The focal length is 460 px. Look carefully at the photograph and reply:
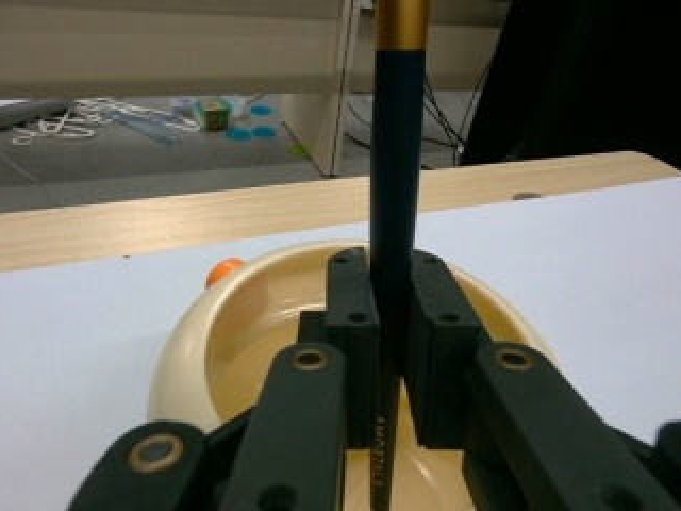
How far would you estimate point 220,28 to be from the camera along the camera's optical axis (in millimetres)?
1298

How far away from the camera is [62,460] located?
0.176 m

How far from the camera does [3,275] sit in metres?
0.253

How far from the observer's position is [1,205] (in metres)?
1.386

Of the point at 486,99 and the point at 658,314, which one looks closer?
the point at 658,314

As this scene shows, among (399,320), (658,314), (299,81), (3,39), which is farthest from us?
(299,81)

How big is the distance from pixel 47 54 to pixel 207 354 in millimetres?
1430

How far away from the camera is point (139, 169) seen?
1.641m

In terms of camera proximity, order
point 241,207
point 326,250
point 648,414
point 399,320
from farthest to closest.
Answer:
point 241,207 > point 648,414 > point 326,250 > point 399,320

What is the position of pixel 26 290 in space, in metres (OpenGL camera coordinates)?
(-0.167, -0.019, -0.246)

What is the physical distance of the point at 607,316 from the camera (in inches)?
11.03

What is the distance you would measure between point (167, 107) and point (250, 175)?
718mm

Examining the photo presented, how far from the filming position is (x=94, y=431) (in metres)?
0.187

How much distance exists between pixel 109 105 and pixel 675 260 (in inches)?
87.46

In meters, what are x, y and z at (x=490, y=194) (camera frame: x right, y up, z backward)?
(0.139, 0.056, -0.428)

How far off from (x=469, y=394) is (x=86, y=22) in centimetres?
143.9

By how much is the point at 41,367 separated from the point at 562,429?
22.5 centimetres

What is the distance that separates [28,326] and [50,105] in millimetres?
2052

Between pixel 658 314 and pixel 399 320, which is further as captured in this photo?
pixel 658 314

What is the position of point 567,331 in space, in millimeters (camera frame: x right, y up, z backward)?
(131, -44, -266)

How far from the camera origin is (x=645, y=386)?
239 millimetres

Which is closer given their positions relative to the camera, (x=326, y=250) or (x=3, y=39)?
(x=326, y=250)

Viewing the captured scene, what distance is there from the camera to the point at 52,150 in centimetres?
167.3
